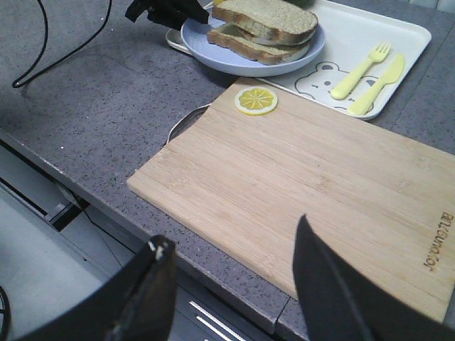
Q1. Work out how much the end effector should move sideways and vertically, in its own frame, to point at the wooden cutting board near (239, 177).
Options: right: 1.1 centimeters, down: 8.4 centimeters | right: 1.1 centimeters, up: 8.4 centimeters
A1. right: 1.1 centimeters, down: 8.4 centimeters

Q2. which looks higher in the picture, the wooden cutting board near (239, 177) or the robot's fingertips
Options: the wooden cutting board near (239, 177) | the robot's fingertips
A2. the wooden cutting board near (239, 177)

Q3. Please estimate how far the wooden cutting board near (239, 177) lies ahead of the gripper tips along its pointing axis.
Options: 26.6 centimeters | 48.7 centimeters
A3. 26.6 centimeters

